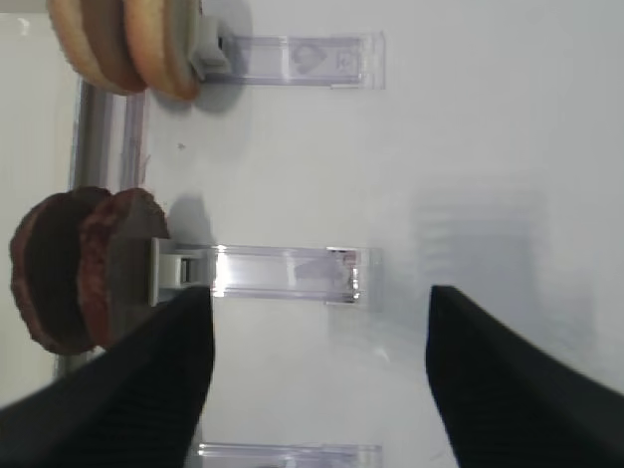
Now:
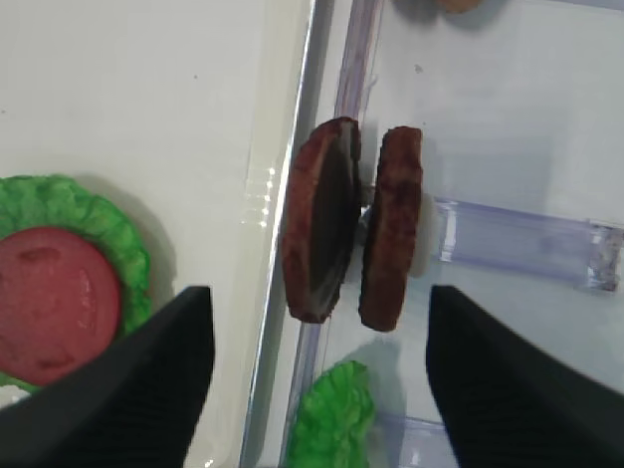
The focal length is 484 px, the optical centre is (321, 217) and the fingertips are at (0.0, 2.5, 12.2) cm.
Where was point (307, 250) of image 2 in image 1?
[25, 287]
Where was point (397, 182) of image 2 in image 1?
[89, 226]
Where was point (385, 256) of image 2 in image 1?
[84, 283]
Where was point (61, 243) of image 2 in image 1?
out of view
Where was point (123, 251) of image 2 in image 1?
out of view
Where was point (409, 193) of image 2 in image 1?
[94, 232]
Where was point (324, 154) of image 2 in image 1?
[39, 214]
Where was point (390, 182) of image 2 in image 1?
[86, 226]
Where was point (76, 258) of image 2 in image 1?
out of view
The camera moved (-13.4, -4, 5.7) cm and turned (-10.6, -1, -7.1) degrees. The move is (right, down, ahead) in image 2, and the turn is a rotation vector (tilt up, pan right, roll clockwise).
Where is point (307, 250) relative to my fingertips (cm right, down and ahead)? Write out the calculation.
Same point in image 1: (25, 287)
Lens distortion: small
Without the rotation = (25, 287) rotated by (10.6, 1, 7.1) degrees = (36, 161)
Shift in x = 36 - 307 = -271 px
Pixels from centre = 36 - 321 = -285 px
Depth = (focal length * move right - pixels from centre * move ahead) / shift = (484 * (-13.4) - (-285) * 5.7) / (-271) = (-6485.6 - (-1624.5)) / (-271) = -4861.1 / (-271) = 17.9 cm
Right of the camera = (x - centre x) * depth / focal length = (307 - 321) * 17.9 / 484 = -0.5 cm
Down from the camera = (y - centre y) * depth / focal length = (250 - 217) * 17.9 / 484 = 1.2 cm
From the fingertips = (right, down, depth) - fingertips = (-0.5, 1.2, 17.9) - (0.0, 2.5, 12.2) = (-0.5, -1.3, 5.7) cm
Between the fingers? no
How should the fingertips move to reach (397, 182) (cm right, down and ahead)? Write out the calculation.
Same point in image 1: (89, 226)
Lens distortion: small
Without the rotation = (89, 226) rotated by (10.6, 1, 7.1) degrees = (101, 107)
Shift in x = 101 - 397 = -296 px
Pixels from centre = 101 - 321 = -220 px
Depth = (focal length * move right - pixels from centre * move ahead) / shift = (484 * (-13.4) - (-220) * 5.7) / (-296) = (-6485.6 - (-1254)) / (-296) = -5231.6 / (-296) = 17.7 cm
Right of the camera = (x - centre x) * depth / focal length = (397 - 321) * 17.7 / 484 = 2.8 cm
Down from the camera = (y - centre y) * depth / focal length = (182 - 217) * 17.7 / 484 = -1.3 cm
From the fingertips = (right, down, depth) - fingertips = (2.8, -1.3, 17.7) - (0.0, 2.5, 12.2) = (2.8, -3.8, 5.5) cm
Between the fingers? no
